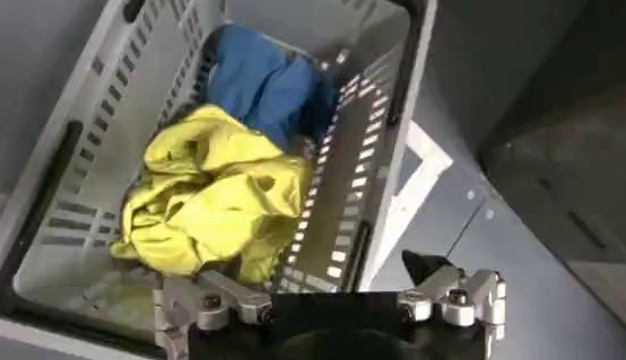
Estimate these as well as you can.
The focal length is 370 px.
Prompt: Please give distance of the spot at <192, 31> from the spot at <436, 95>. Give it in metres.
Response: About 0.425 m.

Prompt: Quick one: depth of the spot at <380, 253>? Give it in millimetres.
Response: About 589 mm.

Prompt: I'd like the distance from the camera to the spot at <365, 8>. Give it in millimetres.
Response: About 430 mm.

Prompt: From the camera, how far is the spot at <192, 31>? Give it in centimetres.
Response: About 47.8 cm.

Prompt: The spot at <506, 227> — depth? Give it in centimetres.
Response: About 66.1 cm.

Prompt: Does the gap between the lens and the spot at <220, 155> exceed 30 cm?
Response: Yes.

